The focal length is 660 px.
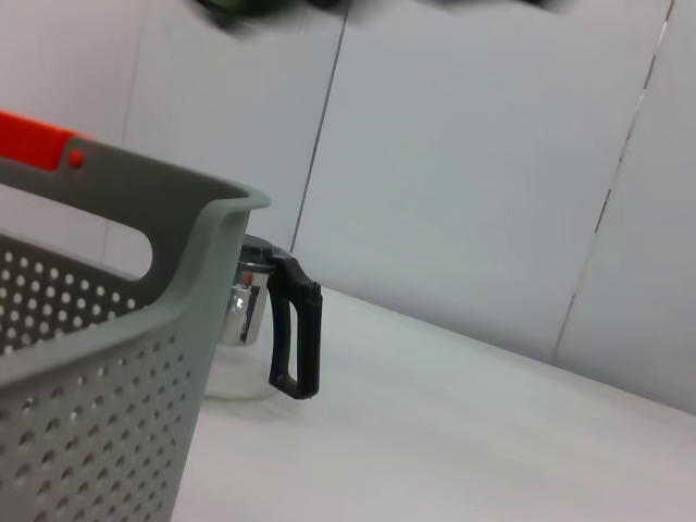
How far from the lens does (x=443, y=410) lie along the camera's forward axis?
60.8cm

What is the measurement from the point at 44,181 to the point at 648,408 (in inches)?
26.78

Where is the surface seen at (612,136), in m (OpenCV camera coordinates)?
(0.325, -0.154, 0.801)

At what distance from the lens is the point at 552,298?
853mm

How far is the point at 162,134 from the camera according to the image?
2.074 ft

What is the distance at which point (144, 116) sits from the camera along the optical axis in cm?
60.4

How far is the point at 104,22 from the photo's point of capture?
53.0cm

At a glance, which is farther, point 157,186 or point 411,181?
point 411,181

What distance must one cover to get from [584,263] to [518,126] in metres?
0.191

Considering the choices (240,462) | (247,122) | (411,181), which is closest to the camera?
(240,462)

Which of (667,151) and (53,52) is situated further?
(667,151)

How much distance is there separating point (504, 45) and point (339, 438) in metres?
0.548

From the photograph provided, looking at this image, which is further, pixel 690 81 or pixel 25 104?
pixel 690 81

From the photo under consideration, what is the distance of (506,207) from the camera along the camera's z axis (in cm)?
85.0

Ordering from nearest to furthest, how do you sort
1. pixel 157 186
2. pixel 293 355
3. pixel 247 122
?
pixel 157 186 → pixel 293 355 → pixel 247 122

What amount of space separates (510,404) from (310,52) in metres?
0.487

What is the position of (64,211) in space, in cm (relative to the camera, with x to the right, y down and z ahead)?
(-22.1, -4.3, 53.4)

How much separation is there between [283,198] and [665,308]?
0.499 m

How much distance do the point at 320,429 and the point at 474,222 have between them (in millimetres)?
439

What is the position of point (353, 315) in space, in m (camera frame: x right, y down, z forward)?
(0.016, 0.064, 0.828)

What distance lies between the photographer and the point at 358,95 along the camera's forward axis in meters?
0.883

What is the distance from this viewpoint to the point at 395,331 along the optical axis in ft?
2.652

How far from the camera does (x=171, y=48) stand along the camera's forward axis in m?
0.609
